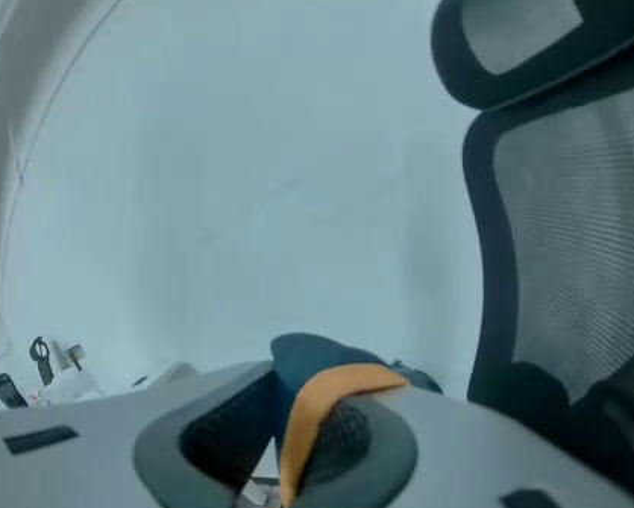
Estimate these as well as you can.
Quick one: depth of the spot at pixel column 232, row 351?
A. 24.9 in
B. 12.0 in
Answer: A
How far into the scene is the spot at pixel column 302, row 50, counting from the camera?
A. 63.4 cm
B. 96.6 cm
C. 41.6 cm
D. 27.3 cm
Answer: C
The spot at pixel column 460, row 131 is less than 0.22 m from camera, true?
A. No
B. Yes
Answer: A
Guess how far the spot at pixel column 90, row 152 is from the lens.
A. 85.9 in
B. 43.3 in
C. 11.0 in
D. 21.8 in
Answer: D
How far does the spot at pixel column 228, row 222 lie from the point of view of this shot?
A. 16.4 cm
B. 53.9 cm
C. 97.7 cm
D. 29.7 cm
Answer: B
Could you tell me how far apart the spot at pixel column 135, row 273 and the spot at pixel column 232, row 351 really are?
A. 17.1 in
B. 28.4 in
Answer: A
